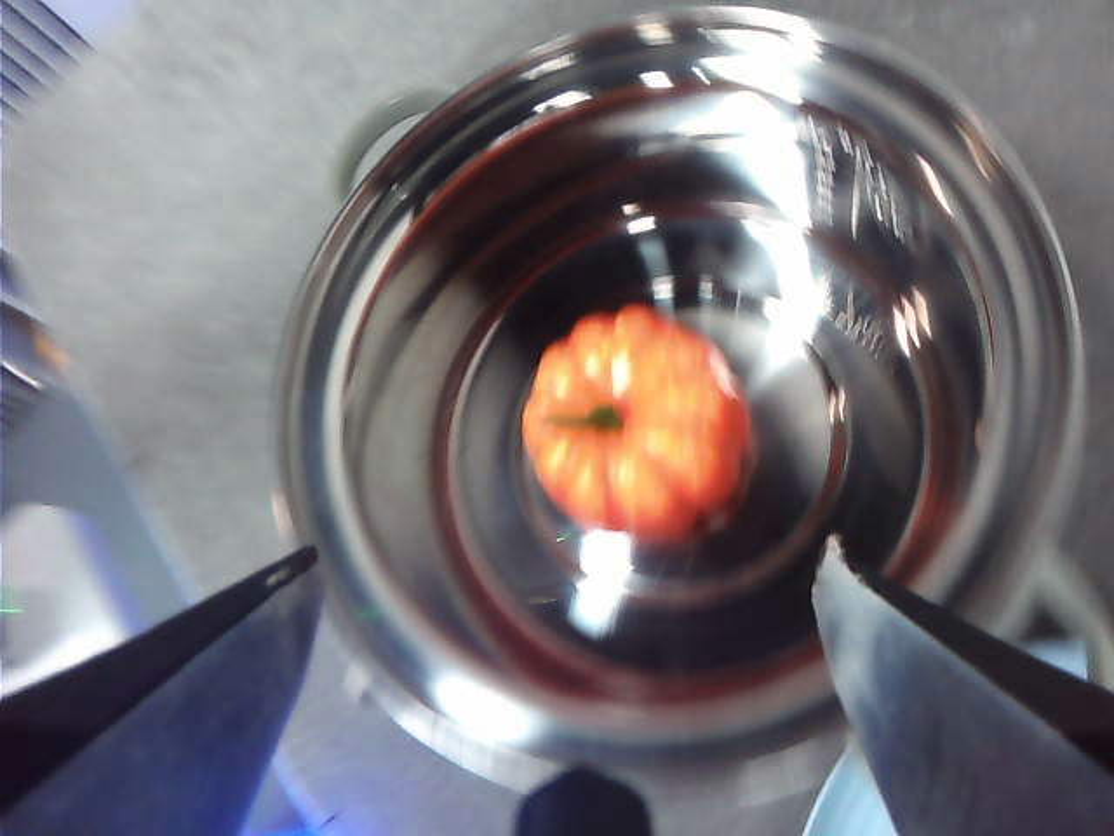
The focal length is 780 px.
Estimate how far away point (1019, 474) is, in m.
0.192
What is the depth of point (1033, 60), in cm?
36.1
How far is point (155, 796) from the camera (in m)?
0.083
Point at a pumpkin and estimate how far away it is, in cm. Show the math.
Pixel: (637, 424)
Opposite edges: (527, 397), (751, 447)
Apparent size = √((751 - 527)² + (447 - 397)²) = 230 px
Actual size ≈ 7.8 cm
Depth = focal length · actual size / apparent size = 780 · 7.8 / 230 = 26.5 cm
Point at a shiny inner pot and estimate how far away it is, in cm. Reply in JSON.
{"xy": [359, 347], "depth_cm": 27.0}
